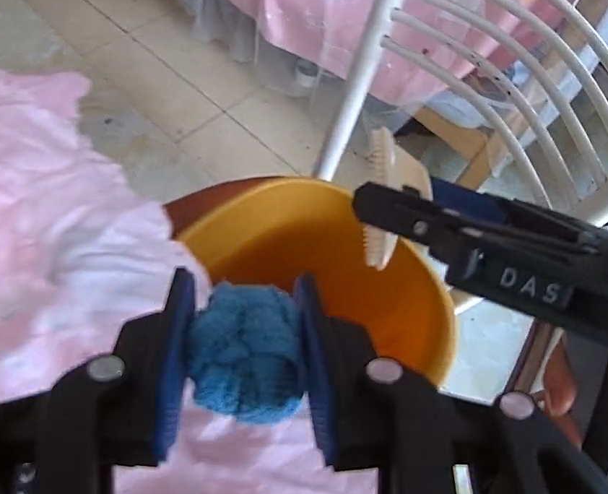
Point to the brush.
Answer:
(380, 159)

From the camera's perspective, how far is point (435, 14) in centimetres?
87.7

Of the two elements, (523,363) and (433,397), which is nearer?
(433,397)

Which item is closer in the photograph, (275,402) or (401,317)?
(275,402)

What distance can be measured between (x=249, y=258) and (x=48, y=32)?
138.1 cm

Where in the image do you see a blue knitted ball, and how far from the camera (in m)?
[244,360], 0.095 m

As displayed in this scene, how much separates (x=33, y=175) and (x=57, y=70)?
1.280 m

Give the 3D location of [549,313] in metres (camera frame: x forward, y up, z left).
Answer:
(0.130, -0.024, -0.081)

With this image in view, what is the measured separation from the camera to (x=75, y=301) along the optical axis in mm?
180

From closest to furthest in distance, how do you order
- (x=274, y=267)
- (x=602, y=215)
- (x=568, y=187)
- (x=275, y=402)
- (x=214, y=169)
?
(x=275, y=402), (x=602, y=215), (x=568, y=187), (x=274, y=267), (x=214, y=169)

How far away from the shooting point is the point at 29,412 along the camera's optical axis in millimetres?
69

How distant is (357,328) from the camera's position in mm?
100

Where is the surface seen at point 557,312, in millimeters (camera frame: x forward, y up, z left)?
(129, -24, -84)

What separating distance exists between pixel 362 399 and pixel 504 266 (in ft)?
0.264

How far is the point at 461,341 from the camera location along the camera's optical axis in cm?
112.1

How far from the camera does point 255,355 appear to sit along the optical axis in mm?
96

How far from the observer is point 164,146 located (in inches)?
45.38

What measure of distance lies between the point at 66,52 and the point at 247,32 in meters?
0.624

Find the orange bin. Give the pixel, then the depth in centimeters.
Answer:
[411,296], 39.4 centimeters

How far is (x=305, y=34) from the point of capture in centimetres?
108.8
